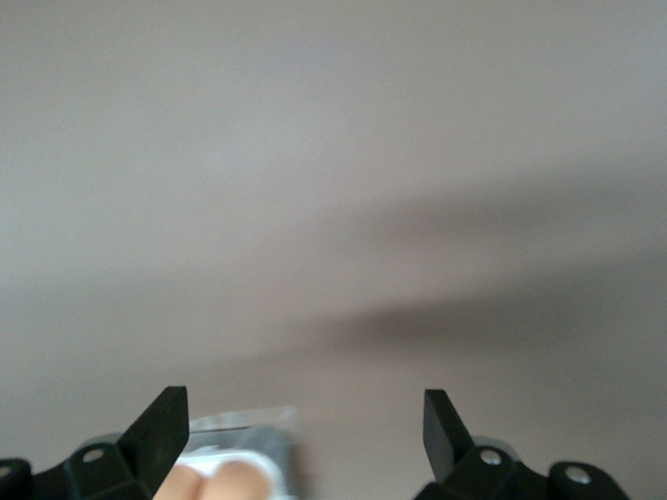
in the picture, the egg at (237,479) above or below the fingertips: below
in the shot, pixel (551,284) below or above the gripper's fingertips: above
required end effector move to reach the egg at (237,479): left 5 centimeters, then down 10 centimeters, then forward 8 centimeters
